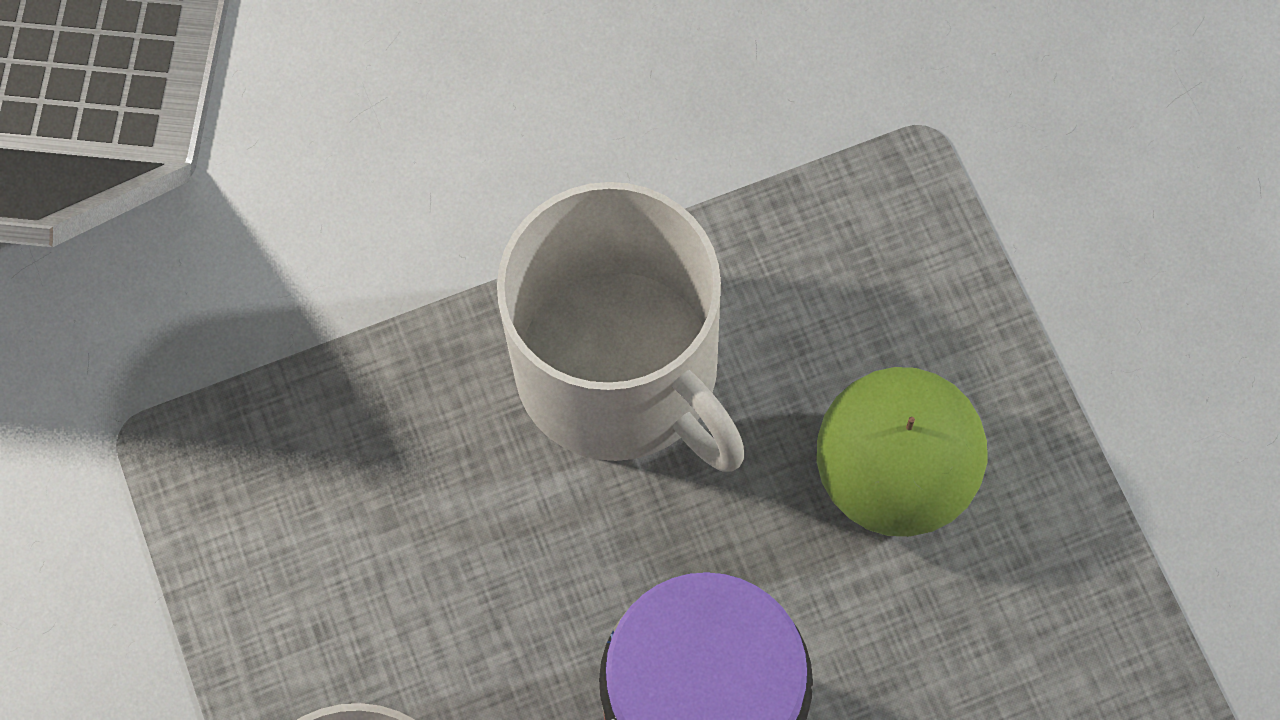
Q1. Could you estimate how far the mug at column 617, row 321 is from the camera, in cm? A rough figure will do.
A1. 96 centimeters from the camera.

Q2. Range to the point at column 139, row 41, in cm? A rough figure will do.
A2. Somewhere near 100 centimeters.

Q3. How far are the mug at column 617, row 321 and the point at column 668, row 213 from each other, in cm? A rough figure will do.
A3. It comes to 9 centimeters.

